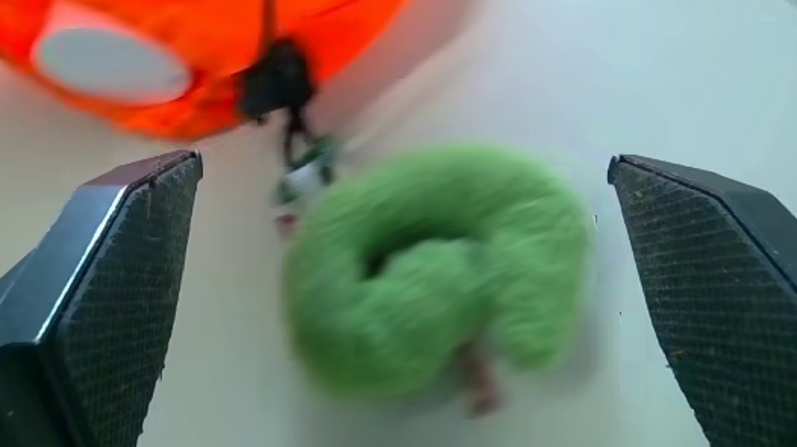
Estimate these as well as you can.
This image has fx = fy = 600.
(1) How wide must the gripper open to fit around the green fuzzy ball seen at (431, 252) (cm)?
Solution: Just about 4.6 centimeters.
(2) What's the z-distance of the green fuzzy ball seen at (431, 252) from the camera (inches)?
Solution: Roughly 5.1 inches.
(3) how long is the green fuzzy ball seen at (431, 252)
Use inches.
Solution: Roughly 2.6 inches at its longest.
